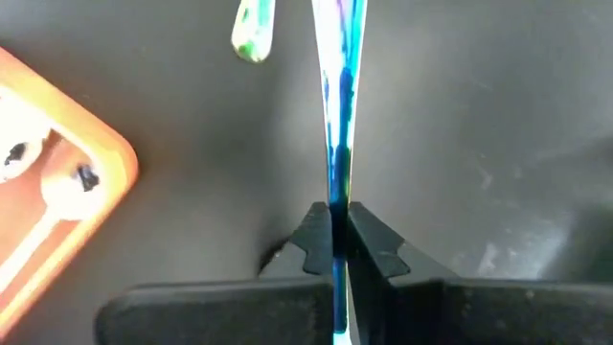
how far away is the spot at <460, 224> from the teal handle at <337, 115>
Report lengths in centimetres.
That's roughly 16.4 cm.

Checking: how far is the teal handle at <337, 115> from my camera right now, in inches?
Approximately 3.5 in.

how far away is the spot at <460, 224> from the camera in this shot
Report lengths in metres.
I'd say 0.210 m.

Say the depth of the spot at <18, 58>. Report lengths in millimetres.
Around 151 mm.

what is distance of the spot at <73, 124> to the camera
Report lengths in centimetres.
The camera is 14.0 cm from the spot at <73, 124>.

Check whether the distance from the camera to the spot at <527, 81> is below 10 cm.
no

